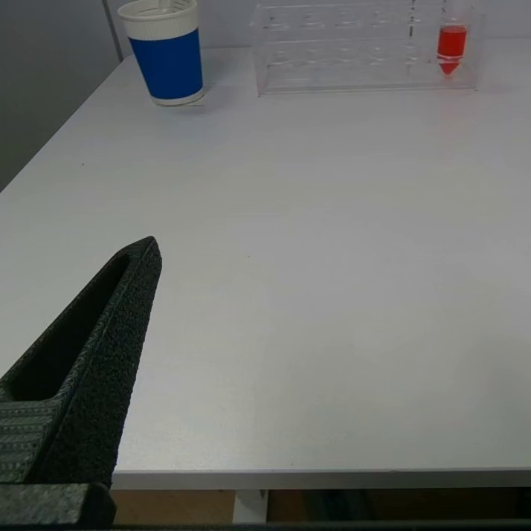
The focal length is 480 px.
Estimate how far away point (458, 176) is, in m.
0.380
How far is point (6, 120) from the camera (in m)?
0.859
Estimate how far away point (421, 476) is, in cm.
21.1
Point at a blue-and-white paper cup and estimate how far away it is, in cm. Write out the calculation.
Position in the image: (161, 27)
Opposite edges: (134, 54), (199, 49)
Apparent size = √((199 - 134)² + (54 - 49)²) = 65 px
True size ≈ 6.6 cm
Depth = focal length · true size / apparent size = 480 · 6.6 / 65 = 48.7 cm
